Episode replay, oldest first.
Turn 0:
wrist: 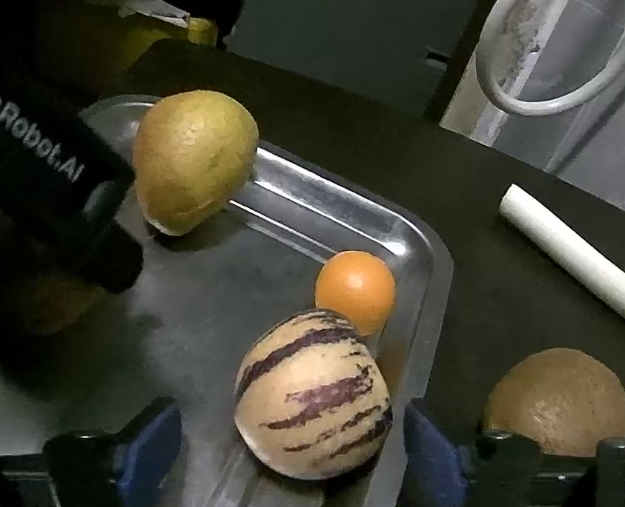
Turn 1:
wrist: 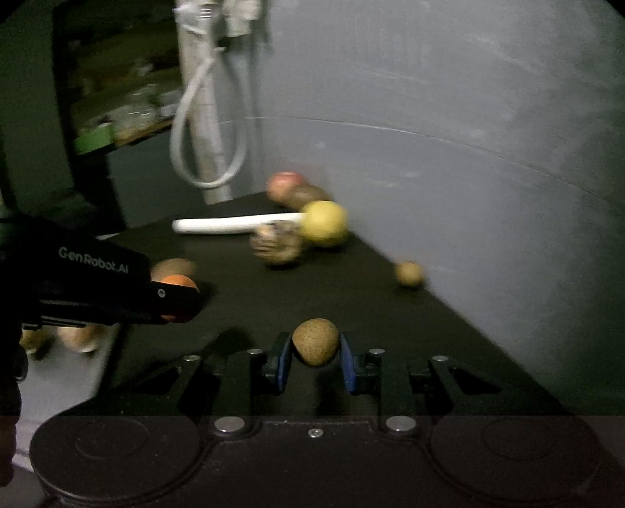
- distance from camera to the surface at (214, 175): 74 centimeters
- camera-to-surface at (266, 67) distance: 47 centimeters
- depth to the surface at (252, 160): 74 centimeters
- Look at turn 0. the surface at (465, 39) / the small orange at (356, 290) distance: 64 centimeters
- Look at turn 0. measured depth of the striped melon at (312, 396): 15 centimeters
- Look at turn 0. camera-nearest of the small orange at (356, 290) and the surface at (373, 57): The small orange at (356, 290)
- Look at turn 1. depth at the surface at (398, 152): 26 centimeters
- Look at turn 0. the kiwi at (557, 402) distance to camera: 19 centimeters
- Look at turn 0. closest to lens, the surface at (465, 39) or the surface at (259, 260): The surface at (259, 260)
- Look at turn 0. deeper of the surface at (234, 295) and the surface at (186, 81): The surface at (186, 81)
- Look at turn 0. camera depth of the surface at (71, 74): 151 centimeters
